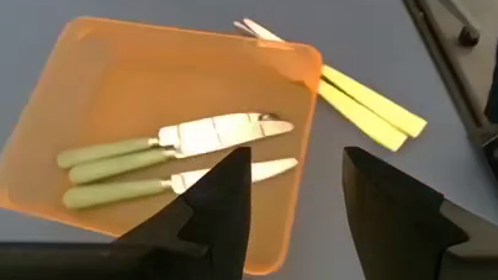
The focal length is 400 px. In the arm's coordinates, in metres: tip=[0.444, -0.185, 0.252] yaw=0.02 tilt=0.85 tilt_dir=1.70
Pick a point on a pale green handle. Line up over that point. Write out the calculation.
Pale green handle: at (105, 168)
Spot straight below the gripper: (311, 261)
Offset right in the image ≈ -0.189 m
Offset up in the image ≈ 0.084 m
Image right, in the arm's axes = (cos(yaw), sin(yaw)) = (cos(0.02), sin(0.02)) = (1.000, 0.020)
Image up, in the arm's axes = (-sin(yaw), cos(yaw)) = (-0.020, 1.000)
Move = offset right · image right + offset up · image up = -0.189 · (1.000, 0.020) + 0.084 · (-0.020, 1.000) = (-0.191, 0.080) m
Goal = tip + move = (0.444, -0.185) + (-0.191, 0.080) = (0.253, -0.105) m
Distance to move = √((-0.191)² + 0.080²) = 0.207 m
Already lined up (within 0.02 m)? 0.207 ≥ 0.02, so no
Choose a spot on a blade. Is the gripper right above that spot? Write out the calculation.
Blade: at (204, 136)
Spot straight below the gripper: (311, 261)
Offset right in the image ≈ -0.095 m
Offset up in the image ≈ 0.113 m
Image right, in the arm's axes = (cos(yaw), sin(yaw)) = (cos(0.02), sin(0.02)) = (1.000, 0.020)
Image up, in the arm's axes = (-sin(yaw), cos(yaw)) = (-0.020, 1.000)
Move = offset right · image right + offset up · image up = -0.095 · (1.000, 0.020) + 0.113 · (-0.020, 1.000) = (-0.097, 0.111) m
Goal = tip + move = (0.444, -0.185) + (-0.097, 0.111) = (0.347, -0.074) m
Distance to move = √((-0.097)² + 0.111²) = 0.147 m
Lined up (within 0.02 m)? 0.147 ≥ 0.02, so no
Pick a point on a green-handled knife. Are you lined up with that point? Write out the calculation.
Green-handled knife: at (91, 195)
Spot straight below the gripper: (311, 261)
Offset right in the image ≈ -0.199 m
Offset up in the image ≈ 0.059 m
Image right, in the arm's axes = (cos(yaw), sin(yaw)) = (cos(0.02), sin(0.02)) = (1.000, 0.020)
Image up, in the arm's axes = (-sin(yaw), cos(yaw)) = (-0.020, 1.000)
Move = offset right · image right + offset up · image up = -0.199 · (1.000, 0.020) + 0.059 · (-0.020, 1.000) = (-0.200, 0.055) m
Goal = tip + move = (0.444, -0.185) + (-0.200, 0.055) = (0.244, -0.130) m
Distance to move = √((-0.200)² + 0.055²) = 0.207 m
Lined up (within 0.02 m)? 0.207 ≥ 0.02, so no
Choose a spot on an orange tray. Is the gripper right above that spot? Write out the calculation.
Orange tray: at (136, 78)
Spot straight below the gripper: (311, 261)
Offset right in the image ≈ -0.175 m
Offset up in the image ≈ 0.185 m
Image right, in the arm's axes = (cos(yaw), sin(yaw)) = (cos(0.02), sin(0.02)) = (1.000, 0.020)
Image up, in the arm's axes = (-sin(yaw), cos(yaw)) = (-0.020, 1.000)
Move = offset right · image right + offset up · image up = -0.175 · (1.000, 0.020) + 0.185 · (-0.020, 1.000) = (-0.179, 0.181) m
Goal = tip + move = (0.444, -0.185) + (-0.179, 0.181) = (0.265, -0.004) m
Distance to move = √((-0.179)² + 0.181²) = 0.255 m
Lined up (within 0.02 m)? 0.255 ≥ 0.02, so no
